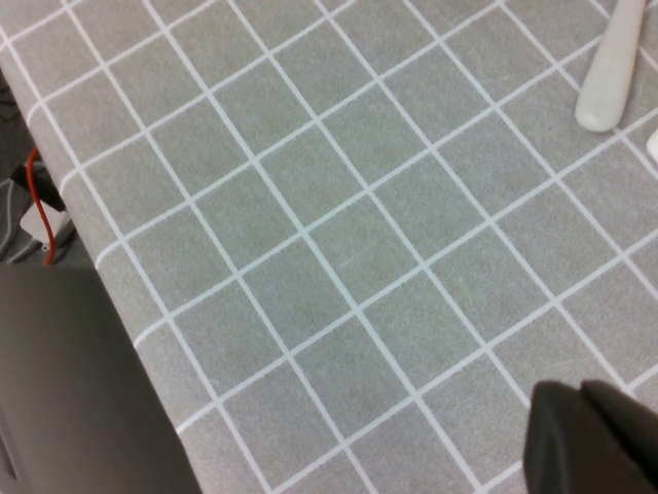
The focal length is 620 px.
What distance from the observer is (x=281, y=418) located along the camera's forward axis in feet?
0.94

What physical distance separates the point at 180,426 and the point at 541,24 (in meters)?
0.27

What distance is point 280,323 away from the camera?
0.30 metres

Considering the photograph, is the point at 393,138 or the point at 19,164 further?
the point at 19,164

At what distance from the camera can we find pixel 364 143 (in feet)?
1.05

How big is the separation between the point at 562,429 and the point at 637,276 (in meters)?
0.22

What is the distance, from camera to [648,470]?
0.282 ft

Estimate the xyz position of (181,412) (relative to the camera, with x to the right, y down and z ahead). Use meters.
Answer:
(-0.068, 0.071, 0.293)

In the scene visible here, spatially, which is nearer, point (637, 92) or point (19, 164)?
point (637, 92)

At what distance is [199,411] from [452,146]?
179 mm

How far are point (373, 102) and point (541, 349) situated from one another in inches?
5.85

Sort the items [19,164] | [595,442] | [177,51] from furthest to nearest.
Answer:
[19,164], [177,51], [595,442]

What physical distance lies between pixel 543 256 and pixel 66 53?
27.8cm

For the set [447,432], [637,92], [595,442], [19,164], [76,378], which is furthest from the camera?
[19,164]

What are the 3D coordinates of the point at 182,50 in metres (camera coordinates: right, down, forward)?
(-0.079, -0.115, 0.344)

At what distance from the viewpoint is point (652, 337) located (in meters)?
0.28

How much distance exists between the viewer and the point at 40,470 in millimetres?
519

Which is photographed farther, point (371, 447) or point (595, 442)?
point (371, 447)

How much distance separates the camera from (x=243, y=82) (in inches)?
13.23

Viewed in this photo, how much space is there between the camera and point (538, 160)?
31.0 centimetres

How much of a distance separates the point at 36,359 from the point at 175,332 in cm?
37.8

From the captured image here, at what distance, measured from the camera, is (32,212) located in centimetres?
117.5

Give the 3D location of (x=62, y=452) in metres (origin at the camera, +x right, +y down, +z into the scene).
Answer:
(-0.232, 0.167, 0.551)
